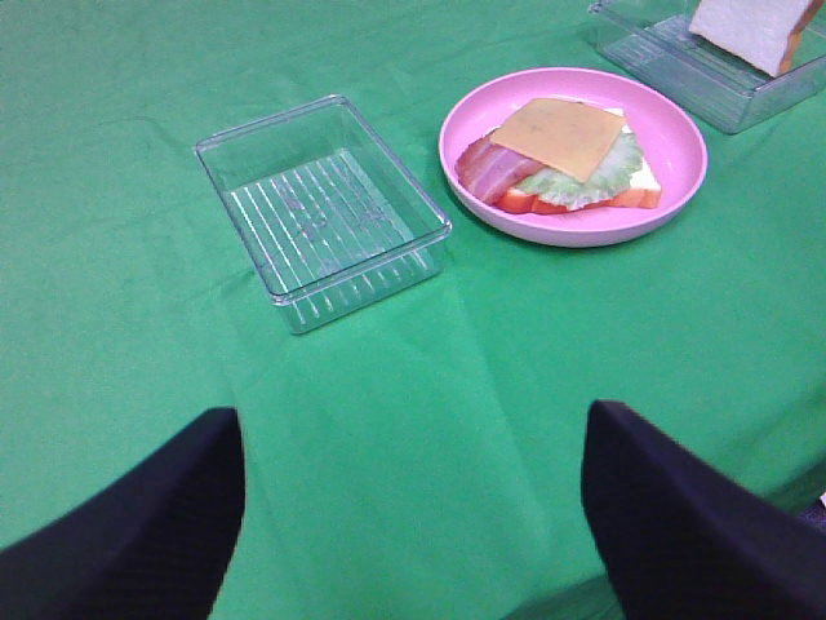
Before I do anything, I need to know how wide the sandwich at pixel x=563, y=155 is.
Roughly 0.145 metres.
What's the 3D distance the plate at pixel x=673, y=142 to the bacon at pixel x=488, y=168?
Around 0.161 metres, point to point.
